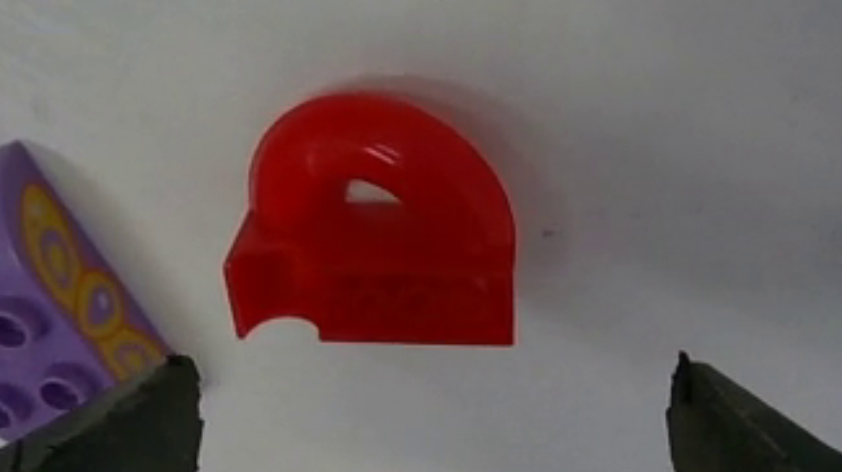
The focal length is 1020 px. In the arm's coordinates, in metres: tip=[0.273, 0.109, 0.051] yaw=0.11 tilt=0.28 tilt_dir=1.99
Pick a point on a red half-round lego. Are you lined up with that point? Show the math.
Red half-round lego: at (376, 224)
Where the gripper would land: (446, 296)
Error right in the picture ≈ -0.013 m
Error up in the picture ≈ 0.007 m
Picture right, in the arm's axes = (cos(yaw), sin(yaw)) = (cos(0.11), sin(0.11)) = (0.994, 0.110)
Picture up, in the arm's axes = (-sin(yaw), cos(yaw)) = (-0.110, 0.994)
Move = error right × picture right + error up × picture up = -0.013 × (0.994, 0.110) + 0.007 × (-0.110, 0.994) = (-0.014, 0.006) m
New position = tip + move = (0.273, 0.109) + (-0.014, 0.006) = (0.259, 0.115) m
Distance to move = √((-0.014)² + 0.006²) = 0.015 m
Lined up (within 0.02 m)? 0.015 < 0.02, so yes
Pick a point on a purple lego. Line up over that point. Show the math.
Purple lego: at (6, 294)
Where the gripper would land: (446, 296)
Error right in the picture ≈ -0.077 m
Error up in the picture ≈ -0.005 m
Picture right, in the arm's axes = (cos(yaw), sin(yaw)) = (cos(0.11), sin(0.11)) = (0.994, 0.110)
Picture up, in the arm's axes = (-sin(yaw), cos(yaw)) = (-0.110, 0.994)
Move = error right × picture right + error up × picture up = -0.077 × (0.994, 0.110) + (-0.005) × (-0.110, 0.994) = (-0.076, -0.013) m
New position = tip + move = (0.273, 0.109) + (-0.076, -0.013) = (0.197, 0.096) m
Distance to move = √((-0.076)² + (-0.013)²) = 0.077 m
Lined up before moving (within 0.02 m)? 0.077 ≥ 0.02, so no
